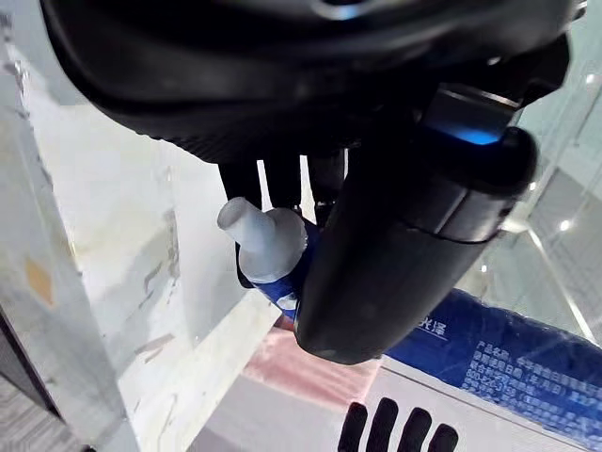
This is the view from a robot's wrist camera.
Based on this photo, what's the distance between pixel (41, 225) and pixel (181, 266)? In inches, please. Answer: approx. 5.8 in
Is pixel (48, 234) nearer to the camera than pixel (130, 247), or the other way round? Answer: pixel (48, 234)
Depth of pixel (41, 225) from the viewer? In inches, please. Answer: approx. 7.0 in
What's farther from the viewpoint: pixel (502, 318) or pixel (126, 275)? Answer: pixel (126, 275)
How much distance separates the camera from pixel (87, 351)? In inches, please. Answer: approx. 9.9 in
Depth estimate for pixel (181, 266), please. In inches, please. Answer: approx. 12.5 in
